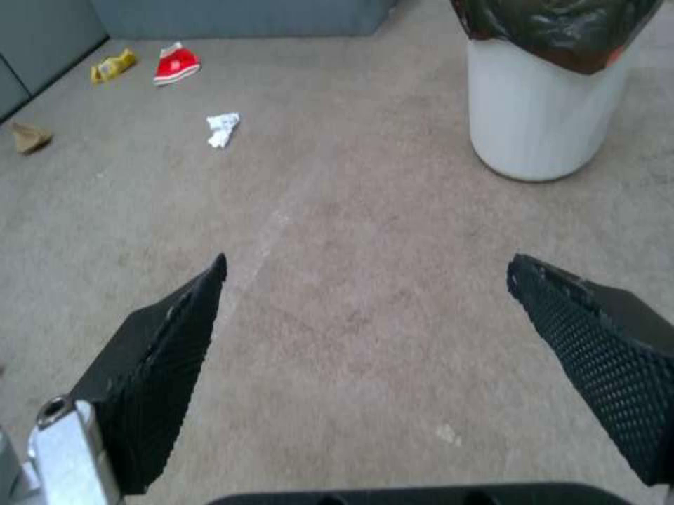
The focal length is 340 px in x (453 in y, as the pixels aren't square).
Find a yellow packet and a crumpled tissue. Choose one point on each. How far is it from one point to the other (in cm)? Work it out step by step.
Yellow packet: at (113, 65), depth ≈ 139.2 cm
Crumpled tissue: at (223, 128), depth ≈ 90.8 cm
Gap in the image plane ≈ 70.4 cm
Depth gap = 139.2 − 90.8 = 48.4 cm
Total distance = √(gap in the image plane² + depth gap²) = √(70.4² + 48.4²) = 85.4 cm
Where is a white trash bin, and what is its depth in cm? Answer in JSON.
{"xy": [537, 116], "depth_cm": 46.8}
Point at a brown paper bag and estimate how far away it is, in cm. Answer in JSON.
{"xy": [29, 137], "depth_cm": 118.0}
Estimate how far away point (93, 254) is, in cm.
75.8
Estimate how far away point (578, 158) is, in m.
0.503
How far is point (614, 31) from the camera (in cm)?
34.4
